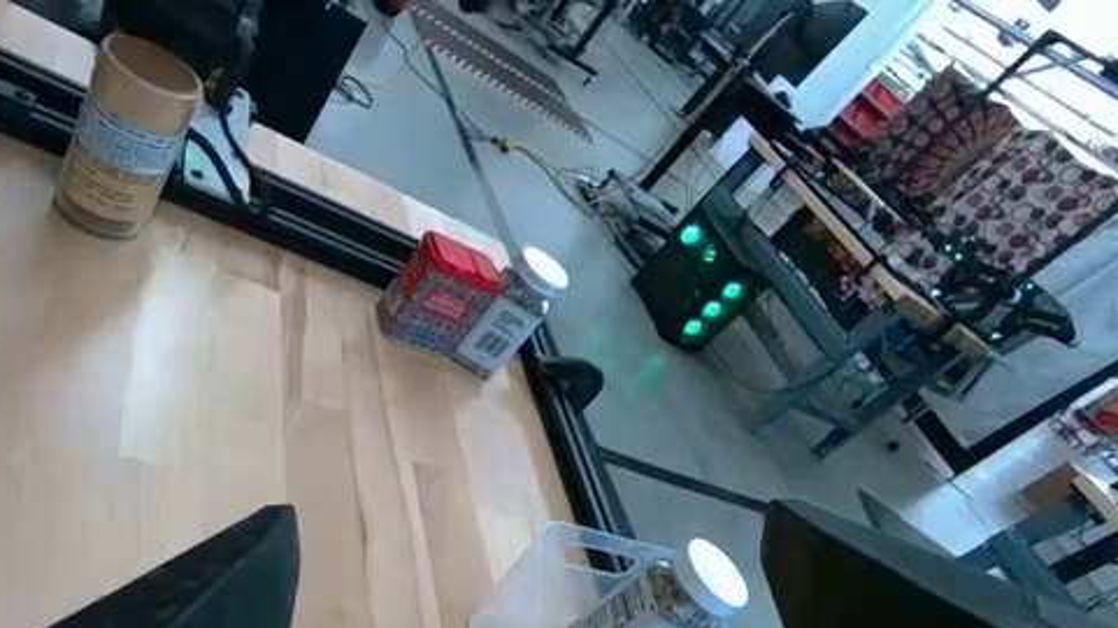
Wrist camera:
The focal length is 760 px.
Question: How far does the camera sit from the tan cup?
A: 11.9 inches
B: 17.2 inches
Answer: B

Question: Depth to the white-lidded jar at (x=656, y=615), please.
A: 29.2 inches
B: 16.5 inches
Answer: B

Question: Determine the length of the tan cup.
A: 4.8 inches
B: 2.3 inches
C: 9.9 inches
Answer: A

